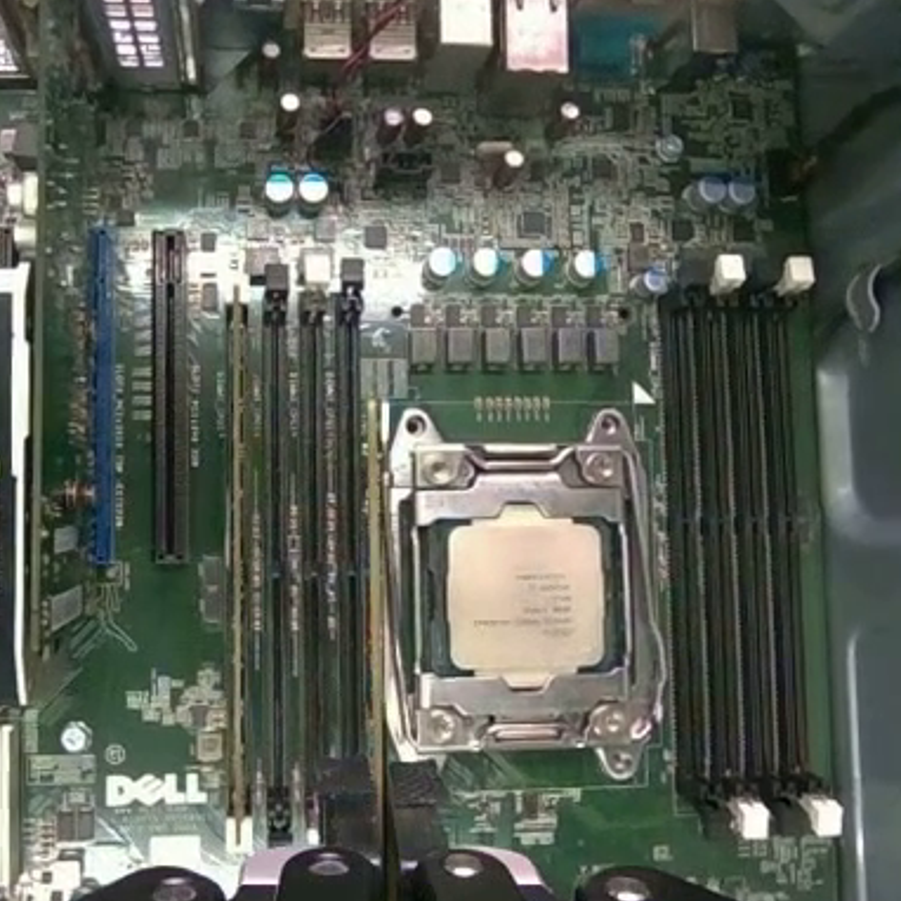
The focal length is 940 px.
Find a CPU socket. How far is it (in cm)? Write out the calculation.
Location: (520, 543)
Edges: (525, 444), (525, 748)
Span in pixels = 748 - 444 = 304 px
Actual span: about 8.3 cm
Distance from the camera = focal length * actual span / span in pixels = 940 * 8.3 / 304 = 25.7 cm
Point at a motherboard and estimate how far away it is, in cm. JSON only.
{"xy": [159, 461], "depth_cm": 25.4}
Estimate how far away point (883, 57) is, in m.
0.233
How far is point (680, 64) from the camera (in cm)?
26.2
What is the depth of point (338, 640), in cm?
25.4
